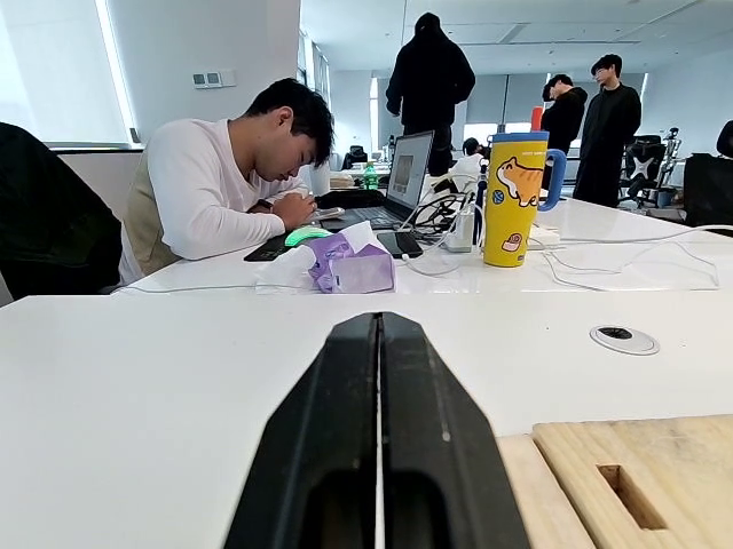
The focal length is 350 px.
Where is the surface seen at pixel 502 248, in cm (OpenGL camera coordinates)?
(21.9, 8.6, -59.0)

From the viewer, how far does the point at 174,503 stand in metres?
0.197

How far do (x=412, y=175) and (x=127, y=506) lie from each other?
0.970 m

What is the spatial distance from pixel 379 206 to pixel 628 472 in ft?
3.942

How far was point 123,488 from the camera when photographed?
20.7cm

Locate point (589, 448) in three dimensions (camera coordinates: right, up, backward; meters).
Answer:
(0.116, -0.081, -0.187)

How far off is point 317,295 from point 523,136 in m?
0.394

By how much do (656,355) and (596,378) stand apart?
0.081 meters

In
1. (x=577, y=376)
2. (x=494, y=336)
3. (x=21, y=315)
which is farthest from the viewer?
(x=21, y=315)

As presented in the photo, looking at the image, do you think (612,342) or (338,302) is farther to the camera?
(338,302)

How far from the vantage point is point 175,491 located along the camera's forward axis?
20.5 centimetres

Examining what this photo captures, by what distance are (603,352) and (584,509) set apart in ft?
0.689

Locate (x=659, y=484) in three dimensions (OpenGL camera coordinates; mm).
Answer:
(138, -89, -166)

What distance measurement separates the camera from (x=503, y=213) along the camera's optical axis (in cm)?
57.0

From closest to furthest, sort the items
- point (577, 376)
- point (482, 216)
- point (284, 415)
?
point (284, 415) → point (577, 376) → point (482, 216)

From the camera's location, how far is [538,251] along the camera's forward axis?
704 mm

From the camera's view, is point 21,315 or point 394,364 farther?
point 21,315

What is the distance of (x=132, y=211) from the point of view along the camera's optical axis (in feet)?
2.796

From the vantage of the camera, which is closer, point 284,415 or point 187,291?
point 284,415

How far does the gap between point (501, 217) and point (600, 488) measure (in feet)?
1.568

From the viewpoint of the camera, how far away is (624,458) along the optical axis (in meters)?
0.181

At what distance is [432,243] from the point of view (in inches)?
30.99

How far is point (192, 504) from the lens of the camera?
0.645ft
